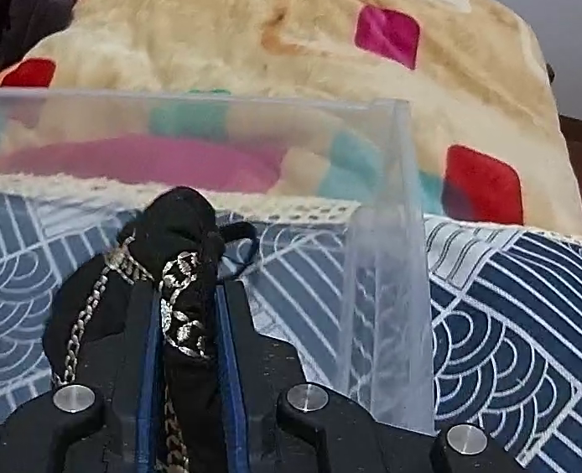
[INFO] the surface at (549, 98) distance to camera: 64 cm
[INFO] viewer distance to the surface at (407, 354): 13 cm
[INFO] more distant of the surface at (22, 61) / the surface at (449, 294): The surface at (22, 61)
[INFO] viewer distance to the surface at (104, 179): 26 cm
[INFO] farther target (the surface at (573, 90), the surface at (96, 447)): The surface at (573, 90)
[INFO] Euclidean the surface at (573, 90)–the surface at (449, 294): 159 cm
